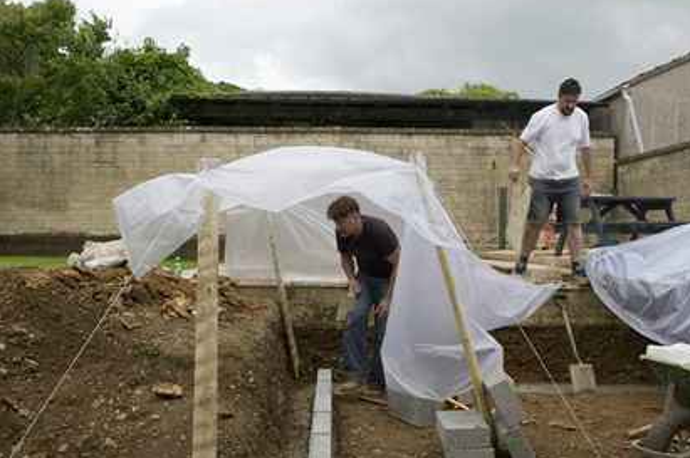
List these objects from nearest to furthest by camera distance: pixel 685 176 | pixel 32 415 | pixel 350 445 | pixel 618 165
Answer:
pixel 32 415, pixel 350 445, pixel 685 176, pixel 618 165

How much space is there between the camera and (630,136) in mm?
15632

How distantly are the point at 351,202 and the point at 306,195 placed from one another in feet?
4.03

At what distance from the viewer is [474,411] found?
3873 mm

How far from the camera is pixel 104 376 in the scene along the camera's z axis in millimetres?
3906

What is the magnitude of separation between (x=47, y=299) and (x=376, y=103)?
11.0 meters

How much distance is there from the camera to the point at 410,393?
436cm

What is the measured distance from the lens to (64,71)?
1500cm

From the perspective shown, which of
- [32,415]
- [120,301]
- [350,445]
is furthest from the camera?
[120,301]

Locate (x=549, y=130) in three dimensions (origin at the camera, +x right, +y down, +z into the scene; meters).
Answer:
(1.70, -0.82, 5.61)

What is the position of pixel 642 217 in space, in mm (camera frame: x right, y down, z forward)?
(3427, -131, 7726)

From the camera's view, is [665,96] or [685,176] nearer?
[685,176]

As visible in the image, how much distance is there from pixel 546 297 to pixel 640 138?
1315 cm

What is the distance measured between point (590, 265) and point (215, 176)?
11.5 ft

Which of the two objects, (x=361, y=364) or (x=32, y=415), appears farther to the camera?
(x=361, y=364)

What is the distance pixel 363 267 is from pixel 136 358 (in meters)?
1.86

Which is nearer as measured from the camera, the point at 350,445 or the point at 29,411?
the point at 29,411

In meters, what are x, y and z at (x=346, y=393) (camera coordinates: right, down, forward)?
(0.01, 1.29, 5.18)

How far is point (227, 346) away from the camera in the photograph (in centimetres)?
466

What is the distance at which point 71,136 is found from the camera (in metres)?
12.2

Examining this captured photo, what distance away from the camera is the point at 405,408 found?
4482 mm

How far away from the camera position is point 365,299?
17.2ft

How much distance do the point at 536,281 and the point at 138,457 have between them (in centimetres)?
387
